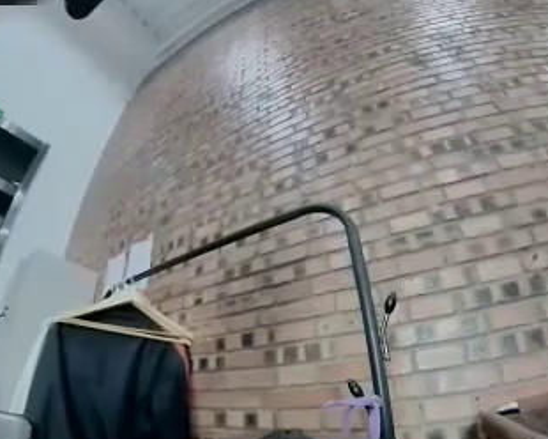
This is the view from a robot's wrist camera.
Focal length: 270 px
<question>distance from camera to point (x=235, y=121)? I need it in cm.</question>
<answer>152.2</answer>
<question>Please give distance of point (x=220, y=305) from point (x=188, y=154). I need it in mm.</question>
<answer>1037</answer>
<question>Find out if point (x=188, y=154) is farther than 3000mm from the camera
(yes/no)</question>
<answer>no</answer>
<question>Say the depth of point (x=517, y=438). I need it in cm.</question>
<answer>16.4</answer>
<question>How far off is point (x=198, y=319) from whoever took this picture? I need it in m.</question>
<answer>0.915</answer>
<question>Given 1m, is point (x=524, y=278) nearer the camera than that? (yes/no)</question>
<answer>yes</answer>
